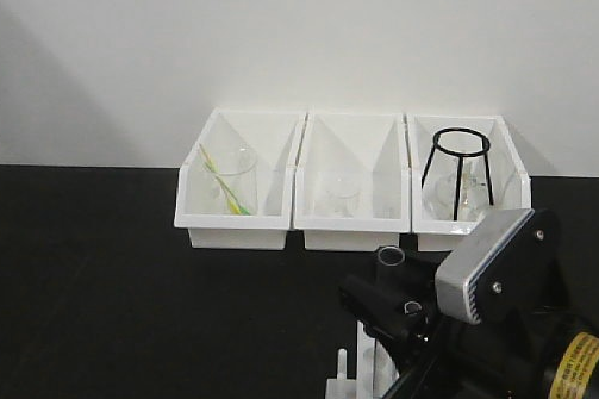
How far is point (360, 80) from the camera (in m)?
0.938
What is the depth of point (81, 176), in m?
0.989
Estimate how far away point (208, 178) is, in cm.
84.9
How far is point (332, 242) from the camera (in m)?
0.805
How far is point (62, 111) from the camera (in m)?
0.988
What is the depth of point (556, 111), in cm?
94.6
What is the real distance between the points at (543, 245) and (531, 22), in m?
0.637
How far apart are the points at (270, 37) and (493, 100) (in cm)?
36.6
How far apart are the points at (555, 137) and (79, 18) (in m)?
0.790
